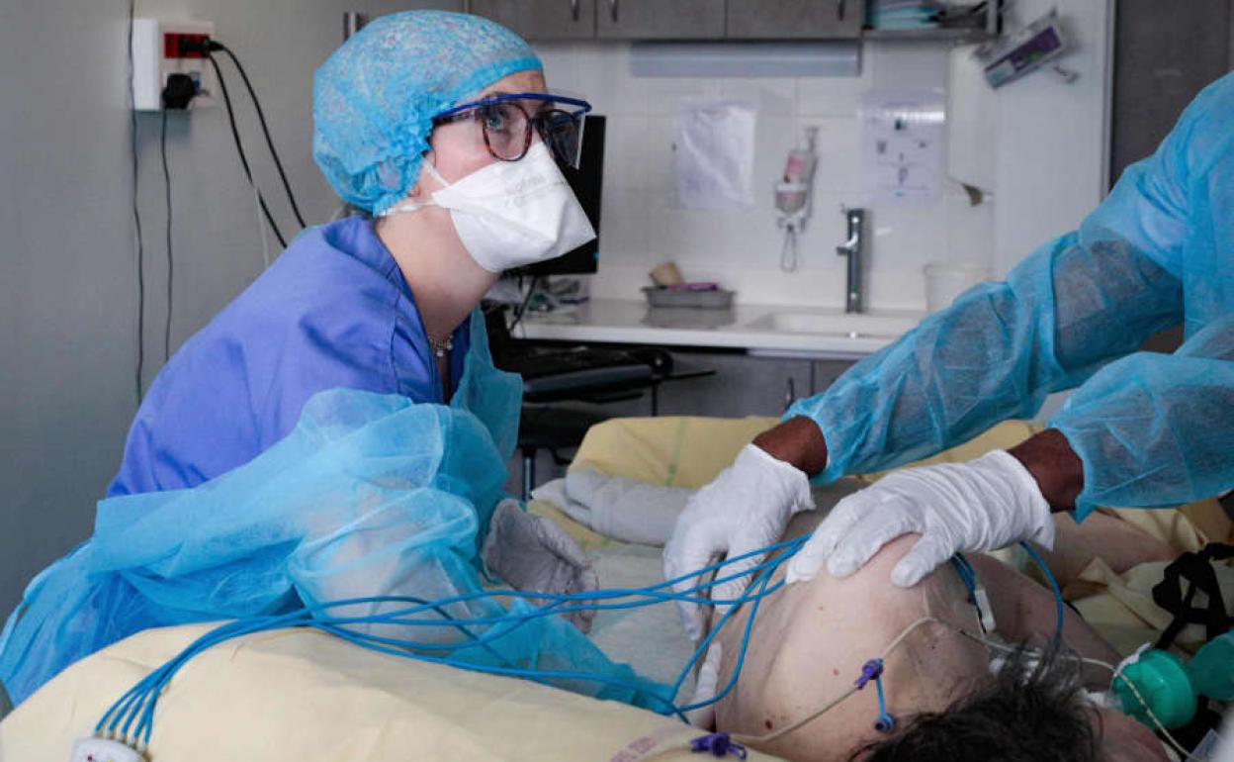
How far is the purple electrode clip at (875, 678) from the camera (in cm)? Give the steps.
Edge pixels: (870, 659), (884, 732)
True size ≈ 6.6 cm
Size in pixels = √((884 - 870)² + (732 - 659)²) = 74 px
Focal length ≈ 1350 px
Depth = focal length × true size / size in pixels = 1350 × 6.6 / 74 = 120.4 cm
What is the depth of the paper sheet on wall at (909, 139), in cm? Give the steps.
Edge pixels: (904, 90), (903, 200)
True size ≈ 33.7 cm
Size in pixels = √((904 - 903)² + (200 - 90)²) = 110 px
Depth = focal length × true size / size in pixels = 1350 × 33.7 / 110 = 413.6 cm
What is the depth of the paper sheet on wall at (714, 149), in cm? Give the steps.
Edge pixels: (714, 101), (714, 211)
True size ≈ 35.0 cm
Size in pixels = 211 - 101 = 110 px
Depth = focal length × true size / size in pixels = 1350 × 35.0 / 110 = 429.5 cm
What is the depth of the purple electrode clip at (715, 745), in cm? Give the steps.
Edge pixels: (690, 742), (747, 753)
True size ≈ 4.4 cm
Size in pixels = √((747 - 690)² + (753 - 742)²) = 58 px
Depth = focal length × true size / size in pixels = 1350 × 4.4 / 58 = 102.4 cm
